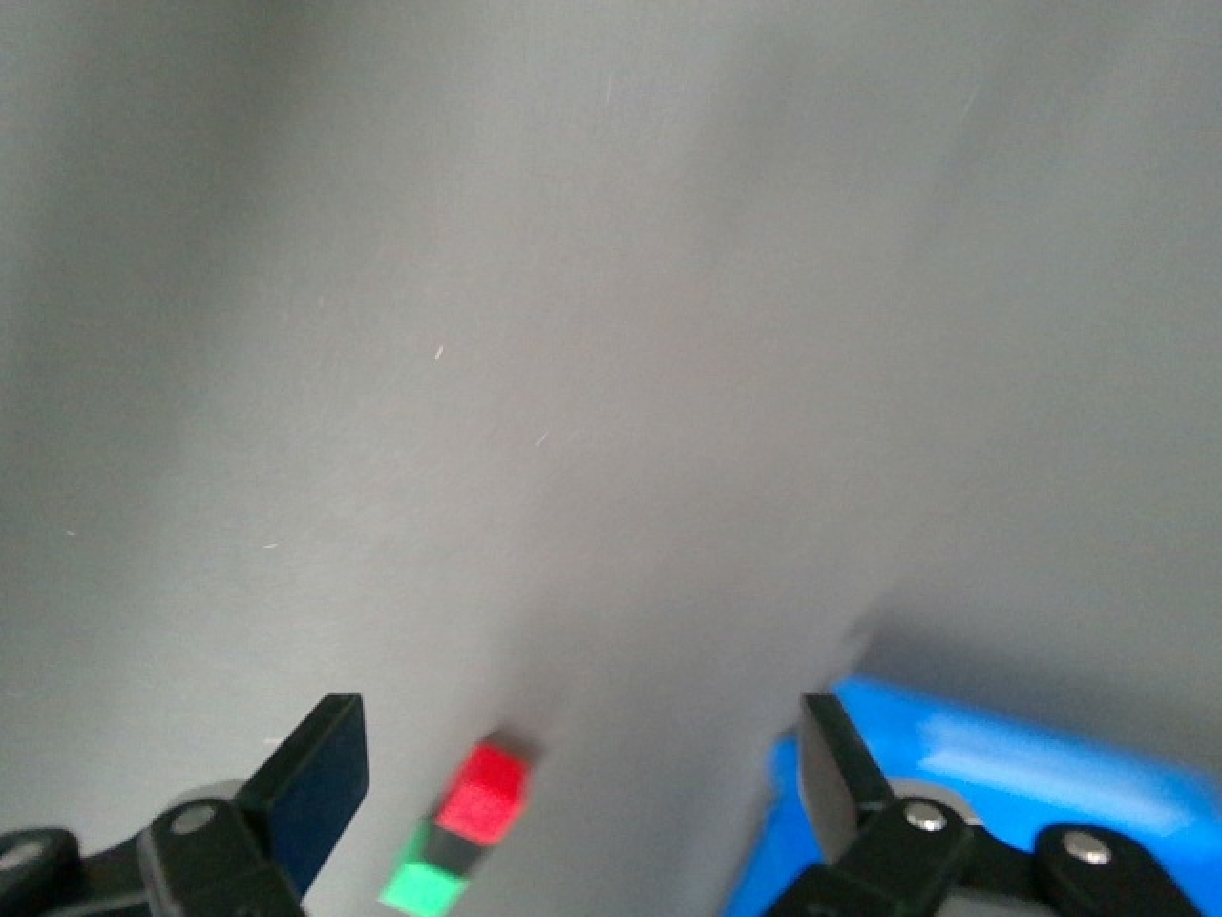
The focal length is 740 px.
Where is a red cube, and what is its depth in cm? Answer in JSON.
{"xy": [485, 797], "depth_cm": 43.4}
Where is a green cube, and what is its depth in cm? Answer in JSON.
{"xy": [422, 889], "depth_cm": 45.4}
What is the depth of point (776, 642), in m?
0.449
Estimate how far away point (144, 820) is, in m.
0.463
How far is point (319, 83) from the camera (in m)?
0.348
